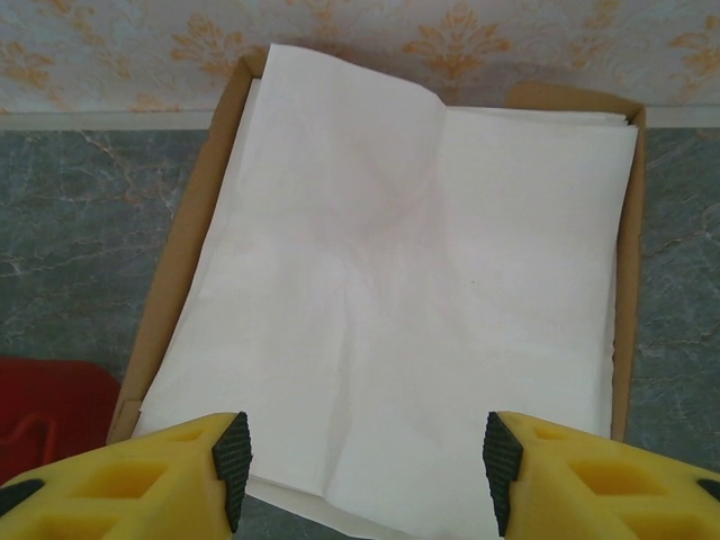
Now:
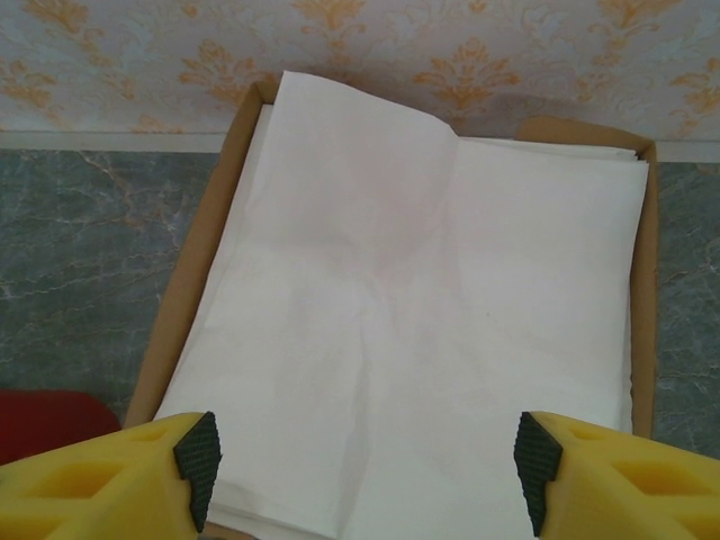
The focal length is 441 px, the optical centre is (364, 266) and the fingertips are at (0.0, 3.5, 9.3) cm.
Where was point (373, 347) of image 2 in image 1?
[358, 315]
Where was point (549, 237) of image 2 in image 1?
[536, 206]
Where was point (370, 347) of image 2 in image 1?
[355, 315]
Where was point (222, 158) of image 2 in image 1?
[211, 134]
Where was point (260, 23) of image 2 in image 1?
out of view
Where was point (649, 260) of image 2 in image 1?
[634, 226]
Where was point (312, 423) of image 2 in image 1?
[300, 389]
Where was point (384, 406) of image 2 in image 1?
[368, 371]
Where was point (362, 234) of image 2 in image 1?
[349, 205]
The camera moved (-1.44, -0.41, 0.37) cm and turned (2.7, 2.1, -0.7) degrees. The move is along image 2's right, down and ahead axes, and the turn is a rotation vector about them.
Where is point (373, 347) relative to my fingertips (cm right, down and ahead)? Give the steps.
In image 1: (358, 315)
Lens distortion: small
Corrected for the turn = (358, 315) rotated by (-2.7, -2.1, 0.7) degrees = (341, 336)
Parallax in x = 341 - 373 = -32 px
Pixels from centre = 341 - 364 = -23 px
Depth = (focal length * move right - pixels from centre * move ahead) / parallax = (441 * (-1.44) - (-23) * 0.37) / (-32) = (-635.04 - (-8.51)) / (-32) = -626.53 / (-32) = 19.6 cm
Right of the camera = (x - centre x) * depth / focal length = (373 - 364) * 19.6 / 441 = 0.4 cm
Down from the camera = (y - centre y) * depth / focal length = (347 - 266) * 19.6 / 441 = 3.6 cm
From the fingertips = (right, down, depth) - fingertips = (0.4, 3.6, 19.6) - (0.0, 3.5, 9.3) = (0.4, 0.1, 10.3) cm
Is that point where the fingertips would close? no
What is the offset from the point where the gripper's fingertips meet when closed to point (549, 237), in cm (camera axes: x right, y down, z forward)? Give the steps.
In image 1: (536, 206)
Lens distortion: small
Corrected for the turn = (536, 206) rotated by (-2.7, -2.1, 0.7) degrees = (517, 230)
Parallax in x = 517 - 549 = -32 px
Pixels from centre = 517 - 364 = 153 px
Depth = (focal length * move right - pixels from centre * move ahead) / parallax = (441 * (-1.44) - 153 * 0.37) / (-32) = (-635.04 - 56.61) / (-32) = -691.65 / (-32) = 21.6 cm
Right of the camera = (x - centre x) * depth / focal length = (549 - 364) * 21.6 / 441 = 9.1 cm
Down from the camera = (y - centre y) * depth / focal length = (237 - 266) * 21.6 / 441 = -1.4 cm
From the fingertips = (right, down, depth) - fingertips = (9.1, -1.4, 21.6) - (0.0, 3.5, 9.3) = (9.1, -4.9, 12.3) cm
Is that point where the fingertips would close? no
